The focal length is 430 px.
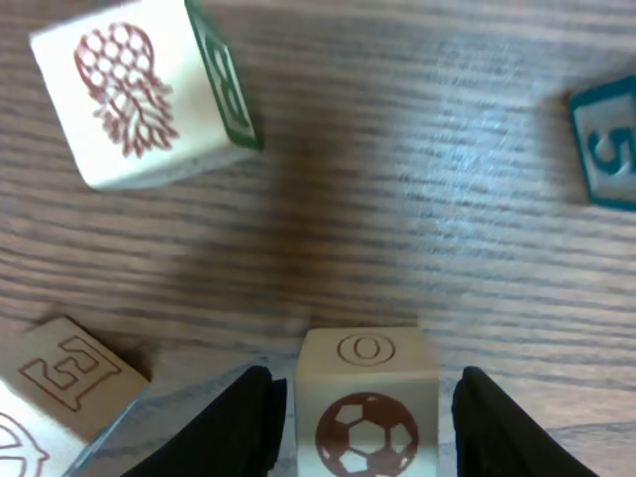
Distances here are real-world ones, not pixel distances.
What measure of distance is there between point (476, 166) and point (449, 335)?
0.046 m

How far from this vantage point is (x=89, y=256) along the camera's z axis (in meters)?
0.122

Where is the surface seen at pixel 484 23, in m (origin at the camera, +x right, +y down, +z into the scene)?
(0.041, -0.053, 0.103)

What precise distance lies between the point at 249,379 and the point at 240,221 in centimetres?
4.5

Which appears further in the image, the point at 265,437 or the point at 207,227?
the point at 207,227

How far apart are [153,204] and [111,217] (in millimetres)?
12

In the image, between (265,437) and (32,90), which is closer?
(265,437)

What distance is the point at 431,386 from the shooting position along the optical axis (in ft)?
0.286

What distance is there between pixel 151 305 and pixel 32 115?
2.28 inches

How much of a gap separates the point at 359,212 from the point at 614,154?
0.197 feet

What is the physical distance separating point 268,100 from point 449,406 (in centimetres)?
9.6

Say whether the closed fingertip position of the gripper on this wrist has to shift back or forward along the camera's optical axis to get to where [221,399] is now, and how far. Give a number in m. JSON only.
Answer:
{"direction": "back", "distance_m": 0.017}

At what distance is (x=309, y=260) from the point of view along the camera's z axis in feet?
0.379

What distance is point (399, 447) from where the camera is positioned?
0.291 ft

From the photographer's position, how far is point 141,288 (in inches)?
4.78

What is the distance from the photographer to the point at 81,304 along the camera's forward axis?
124 mm

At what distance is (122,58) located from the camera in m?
0.083

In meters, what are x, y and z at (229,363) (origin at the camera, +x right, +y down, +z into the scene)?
(-0.024, 0.035, 0.122)

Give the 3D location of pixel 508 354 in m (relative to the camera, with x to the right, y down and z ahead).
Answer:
(0.052, 0.032, 0.114)

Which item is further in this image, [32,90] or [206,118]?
[32,90]

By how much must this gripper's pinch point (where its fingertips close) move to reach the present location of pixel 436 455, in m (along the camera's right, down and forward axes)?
(0.018, 0.012, -0.006)

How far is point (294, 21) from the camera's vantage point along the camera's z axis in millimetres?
108

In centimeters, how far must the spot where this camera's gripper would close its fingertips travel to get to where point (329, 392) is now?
0.8

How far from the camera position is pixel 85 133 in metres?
0.085

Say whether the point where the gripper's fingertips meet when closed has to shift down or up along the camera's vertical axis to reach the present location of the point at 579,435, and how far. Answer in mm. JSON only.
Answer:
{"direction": "down", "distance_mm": 22}
